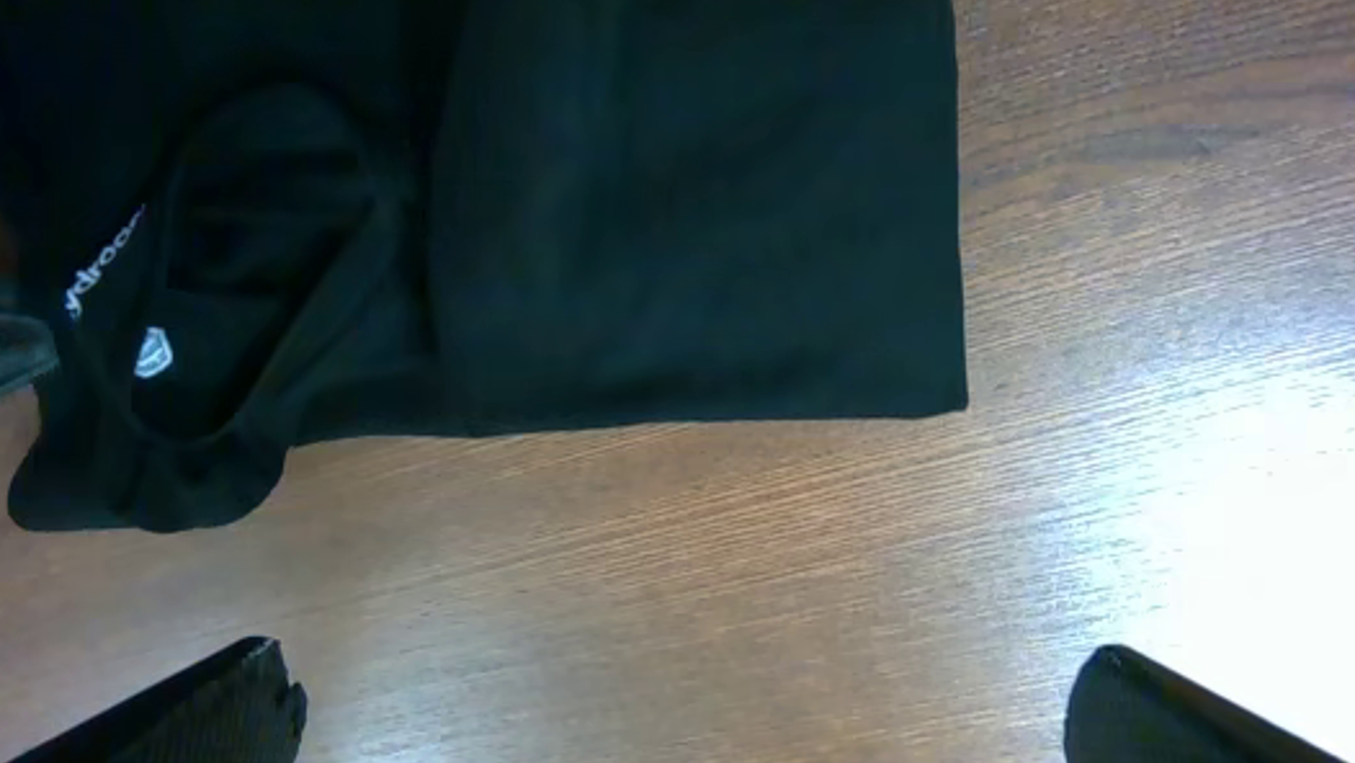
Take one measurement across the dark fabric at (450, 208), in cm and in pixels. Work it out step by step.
Actual span ~ 30.3 cm
Opposite edges: (21, 256), (953, 152)
Span in pixels = sqrt((953 - 21)**2 + (256 - 152)**2) = 938 px
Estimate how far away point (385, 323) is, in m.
0.273
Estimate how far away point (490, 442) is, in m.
0.305
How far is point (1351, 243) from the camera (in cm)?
25.4
